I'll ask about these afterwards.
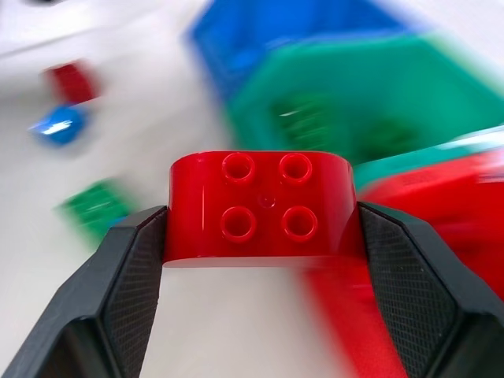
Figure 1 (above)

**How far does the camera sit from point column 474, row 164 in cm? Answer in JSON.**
{"value_cm": 16.3}

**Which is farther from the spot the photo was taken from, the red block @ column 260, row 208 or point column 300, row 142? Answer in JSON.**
{"value": "point column 300, row 142"}

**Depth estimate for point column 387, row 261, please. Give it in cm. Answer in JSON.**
{"value_cm": 8.2}

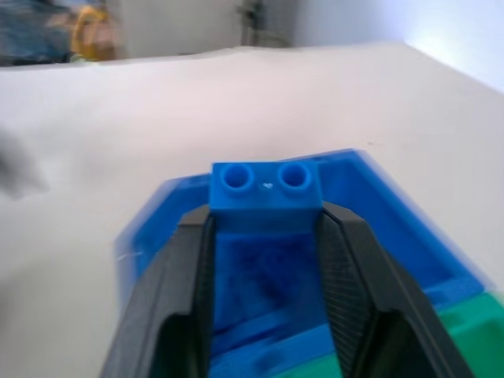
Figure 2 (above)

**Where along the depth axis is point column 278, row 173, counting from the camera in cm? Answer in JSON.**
{"value_cm": 9.1}

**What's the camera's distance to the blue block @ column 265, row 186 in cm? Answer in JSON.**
{"value_cm": 9.1}

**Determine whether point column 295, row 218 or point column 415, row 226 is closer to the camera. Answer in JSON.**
{"value": "point column 295, row 218"}

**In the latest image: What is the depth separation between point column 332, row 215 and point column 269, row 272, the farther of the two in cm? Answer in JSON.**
{"value_cm": 13.7}

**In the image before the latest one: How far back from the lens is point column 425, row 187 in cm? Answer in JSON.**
{"value_cm": 15.0}

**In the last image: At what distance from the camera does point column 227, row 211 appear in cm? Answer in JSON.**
{"value_cm": 9.0}

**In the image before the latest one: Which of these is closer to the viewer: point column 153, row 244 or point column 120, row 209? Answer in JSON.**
{"value": "point column 153, row 244"}

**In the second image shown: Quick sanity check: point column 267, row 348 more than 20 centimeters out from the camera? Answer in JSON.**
{"value": false}

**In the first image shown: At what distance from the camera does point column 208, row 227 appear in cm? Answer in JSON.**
{"value_cm": 8.8}

